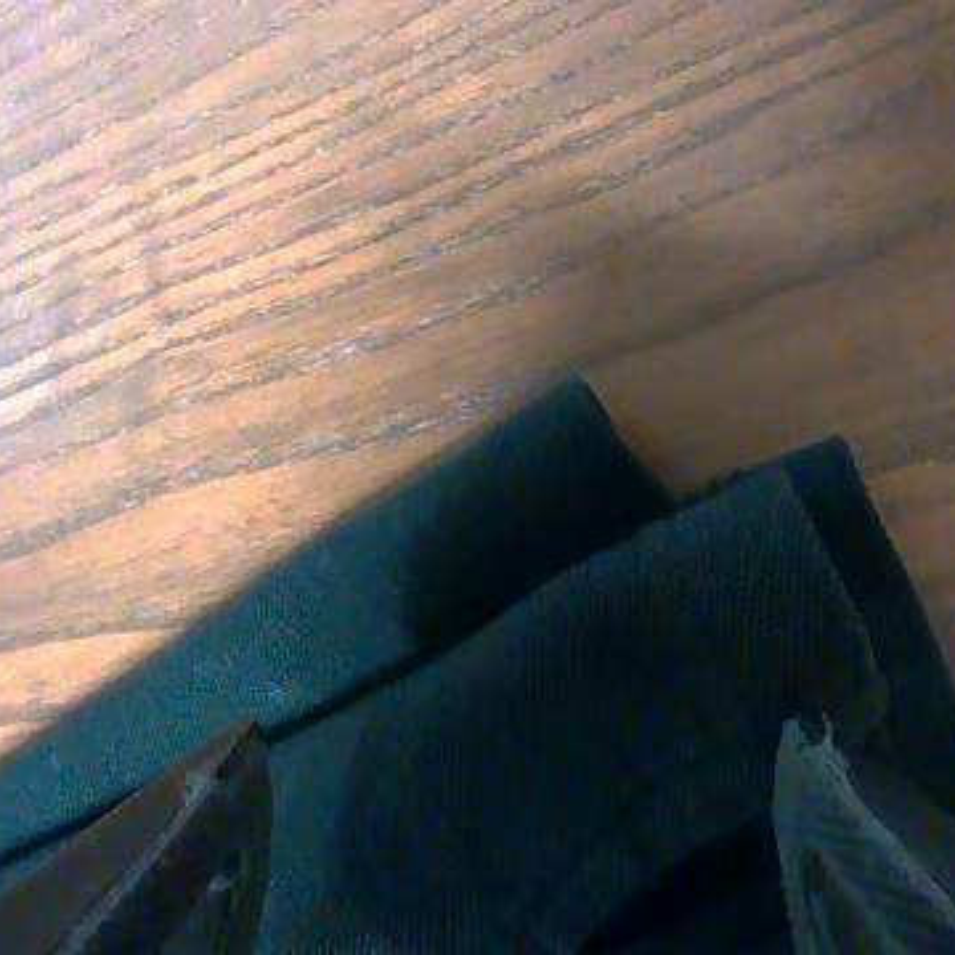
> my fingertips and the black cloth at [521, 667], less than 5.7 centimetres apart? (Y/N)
Y
